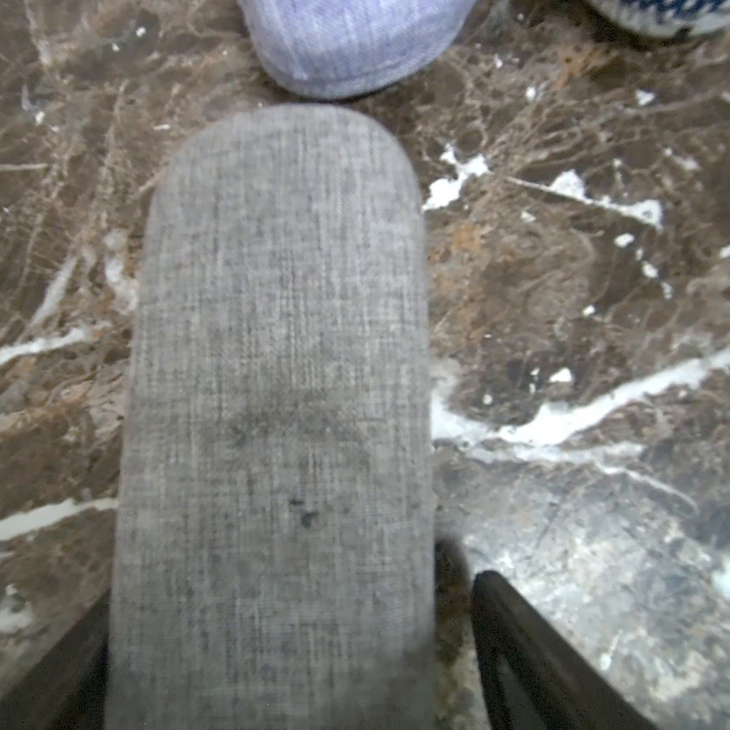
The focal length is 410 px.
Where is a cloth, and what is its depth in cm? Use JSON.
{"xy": [274, 601], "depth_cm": 6.4}
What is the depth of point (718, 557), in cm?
10.2
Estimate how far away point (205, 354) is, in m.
0.072
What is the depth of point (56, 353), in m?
0.112
